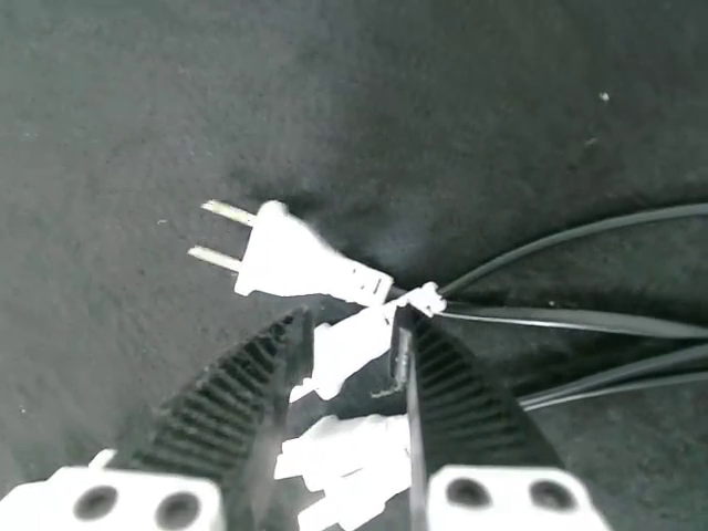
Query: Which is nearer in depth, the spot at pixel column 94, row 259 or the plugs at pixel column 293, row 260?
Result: plugs at pixel column 293, row 260
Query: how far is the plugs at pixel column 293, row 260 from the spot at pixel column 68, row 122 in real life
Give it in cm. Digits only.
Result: 8.5
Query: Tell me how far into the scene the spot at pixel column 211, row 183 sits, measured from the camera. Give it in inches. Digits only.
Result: 5.7
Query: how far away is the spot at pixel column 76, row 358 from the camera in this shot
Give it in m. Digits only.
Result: 0.189
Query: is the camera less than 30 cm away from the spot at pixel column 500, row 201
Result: yes
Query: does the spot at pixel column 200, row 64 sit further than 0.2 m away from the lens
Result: no
